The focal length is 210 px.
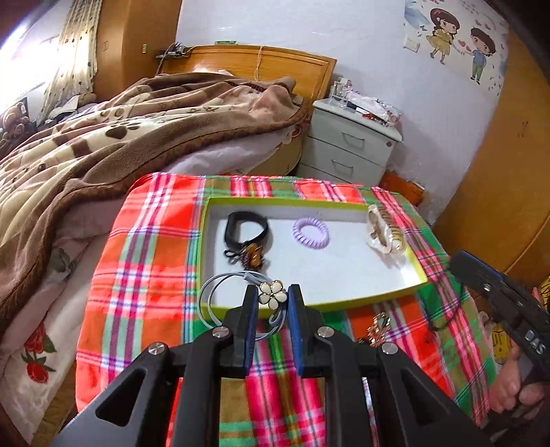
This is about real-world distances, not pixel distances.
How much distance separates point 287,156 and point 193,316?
0.794m

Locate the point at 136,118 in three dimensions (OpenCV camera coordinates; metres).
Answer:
(-0.532, -0.464, 0.606)

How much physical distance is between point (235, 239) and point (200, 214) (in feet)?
0.214

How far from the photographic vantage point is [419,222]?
1.227 feet

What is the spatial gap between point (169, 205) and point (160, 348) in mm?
243

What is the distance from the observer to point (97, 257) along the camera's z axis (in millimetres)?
301

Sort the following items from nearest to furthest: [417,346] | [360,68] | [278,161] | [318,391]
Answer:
1. [318,391]
2. [417,346]
3. [278,161]
4. [360,68]

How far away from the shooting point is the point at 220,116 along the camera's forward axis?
523mm

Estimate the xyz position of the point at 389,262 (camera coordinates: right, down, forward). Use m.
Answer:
(0.173, 0.038, 0.277)

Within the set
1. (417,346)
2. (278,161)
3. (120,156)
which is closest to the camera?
(417,346)

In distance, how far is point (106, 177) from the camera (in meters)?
0.313

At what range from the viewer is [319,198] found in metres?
0.342

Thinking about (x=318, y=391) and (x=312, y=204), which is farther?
(x=312, y=204)

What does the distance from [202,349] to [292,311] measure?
4.5cm

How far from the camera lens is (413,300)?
0.780 feet

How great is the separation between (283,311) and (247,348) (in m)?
0.044

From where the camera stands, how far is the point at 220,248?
0.243m

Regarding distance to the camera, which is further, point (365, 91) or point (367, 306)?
point (365, 91)

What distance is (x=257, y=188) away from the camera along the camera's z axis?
336 millimetres

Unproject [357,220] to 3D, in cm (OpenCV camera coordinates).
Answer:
(13.9, -2.6, 32.3)

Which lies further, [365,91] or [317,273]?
[365,91]

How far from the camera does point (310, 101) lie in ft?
2.852

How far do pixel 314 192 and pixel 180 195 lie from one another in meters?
0.217
